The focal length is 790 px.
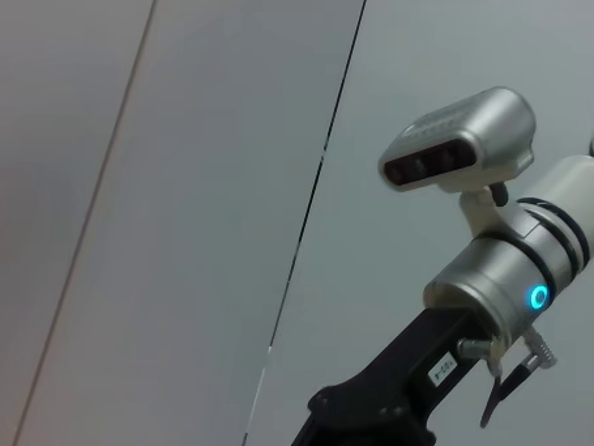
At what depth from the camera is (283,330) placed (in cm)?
94.6

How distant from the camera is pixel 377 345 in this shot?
93.3 centimetres

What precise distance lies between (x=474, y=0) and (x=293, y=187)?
13.33 inches

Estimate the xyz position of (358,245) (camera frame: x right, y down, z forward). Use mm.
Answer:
(74, 27, 956)

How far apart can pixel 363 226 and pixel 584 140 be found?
285 millimetres

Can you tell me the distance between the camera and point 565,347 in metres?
0.915

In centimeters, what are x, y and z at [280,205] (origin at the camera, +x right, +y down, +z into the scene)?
(-1.9, -1.9, 88.6)

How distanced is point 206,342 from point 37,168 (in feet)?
1.059

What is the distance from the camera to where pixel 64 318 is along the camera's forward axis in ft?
1.881

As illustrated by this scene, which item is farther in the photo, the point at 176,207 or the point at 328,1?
the point at 328,1

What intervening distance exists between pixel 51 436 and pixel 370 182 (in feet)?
1.668

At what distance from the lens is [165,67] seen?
2.052 feet

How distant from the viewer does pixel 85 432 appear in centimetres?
62.8

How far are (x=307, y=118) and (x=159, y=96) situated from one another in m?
0.309

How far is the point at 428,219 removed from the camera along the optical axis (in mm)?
955

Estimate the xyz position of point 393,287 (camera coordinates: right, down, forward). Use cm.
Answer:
(11.5, 7.6, 94.3)

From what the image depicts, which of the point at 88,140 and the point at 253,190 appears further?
the point at 253,190

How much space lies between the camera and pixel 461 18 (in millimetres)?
997

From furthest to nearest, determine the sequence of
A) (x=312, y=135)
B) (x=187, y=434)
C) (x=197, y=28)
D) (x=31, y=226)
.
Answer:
1. (x=312, y=135)
2. (x=187, y=434)
3. (x=197, y=28)
4. (x=31, y=226)

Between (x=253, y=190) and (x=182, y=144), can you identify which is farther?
(x=253, y=190)

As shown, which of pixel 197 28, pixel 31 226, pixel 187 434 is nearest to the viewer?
pixel 31 226

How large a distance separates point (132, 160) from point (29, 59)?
0.133 meters

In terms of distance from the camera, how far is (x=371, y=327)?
0.937m
